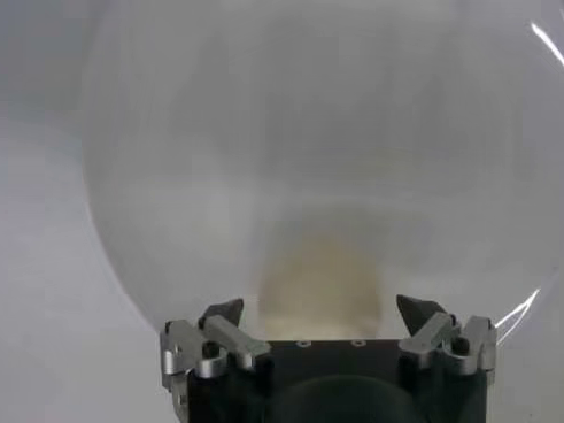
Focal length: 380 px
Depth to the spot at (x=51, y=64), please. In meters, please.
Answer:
The z-distance from the camera to the spot at (x=51, y=64) is 0.227 m.
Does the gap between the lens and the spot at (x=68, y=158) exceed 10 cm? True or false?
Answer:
True
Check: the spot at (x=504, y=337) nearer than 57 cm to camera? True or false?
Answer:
True
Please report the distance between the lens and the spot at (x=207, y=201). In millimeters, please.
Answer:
Along the camera's viewing axis, the spot at (x=207, y=201) is 236 mm out.
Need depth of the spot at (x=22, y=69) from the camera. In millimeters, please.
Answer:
The z-distance from the camera to the spot at (x=22, y=69) is 226 mm.
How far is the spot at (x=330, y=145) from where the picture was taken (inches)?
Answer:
The range from the camera to the spot at (x=330, y=145) is 9.4 in.
